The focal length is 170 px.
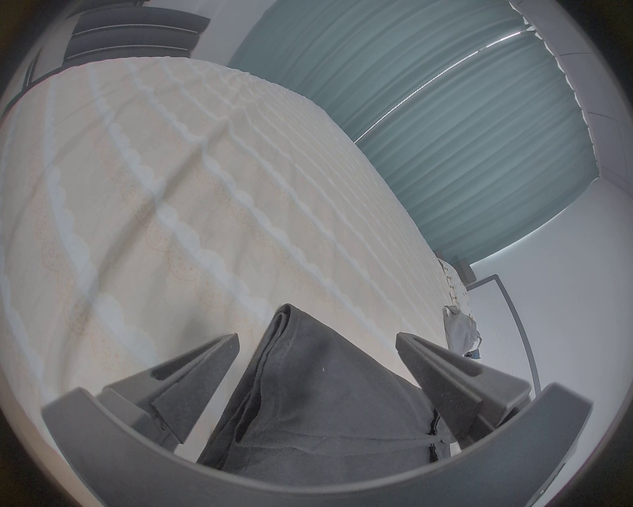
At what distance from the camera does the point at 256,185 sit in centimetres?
19.1

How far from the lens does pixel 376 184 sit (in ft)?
2.43

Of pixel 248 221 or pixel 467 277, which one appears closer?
pixel 248 221

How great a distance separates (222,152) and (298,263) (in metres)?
0.16

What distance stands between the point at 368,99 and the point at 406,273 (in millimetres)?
1410

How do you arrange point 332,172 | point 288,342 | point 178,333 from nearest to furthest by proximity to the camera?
point 178,333 → point 288,342 → point 332,172

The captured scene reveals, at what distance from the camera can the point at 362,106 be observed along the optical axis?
107.5 centimetres

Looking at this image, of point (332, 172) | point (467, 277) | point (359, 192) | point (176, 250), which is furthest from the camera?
point (467, 277)

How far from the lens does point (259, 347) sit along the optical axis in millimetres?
116

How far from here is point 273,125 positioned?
29.8cm

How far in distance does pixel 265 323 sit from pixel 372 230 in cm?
32.2

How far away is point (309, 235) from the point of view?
218 millimetres

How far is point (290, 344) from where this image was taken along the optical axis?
0.417 feet

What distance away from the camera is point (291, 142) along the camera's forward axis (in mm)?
316

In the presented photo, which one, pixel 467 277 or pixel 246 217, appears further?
pixel 467 277

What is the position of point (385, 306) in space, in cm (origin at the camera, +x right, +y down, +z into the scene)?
(12.0, 9.0, 27.4)

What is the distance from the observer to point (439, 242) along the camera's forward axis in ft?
4.91

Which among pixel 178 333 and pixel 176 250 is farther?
pixel 176 250

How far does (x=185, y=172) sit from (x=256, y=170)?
0.302ft

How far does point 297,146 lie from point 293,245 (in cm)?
25.9

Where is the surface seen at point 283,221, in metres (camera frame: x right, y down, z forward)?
(-0.038, -0.037, 0.196)

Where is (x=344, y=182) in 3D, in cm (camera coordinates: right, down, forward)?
(7.3, -18.0, 41.1)

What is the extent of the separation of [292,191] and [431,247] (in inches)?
71.28
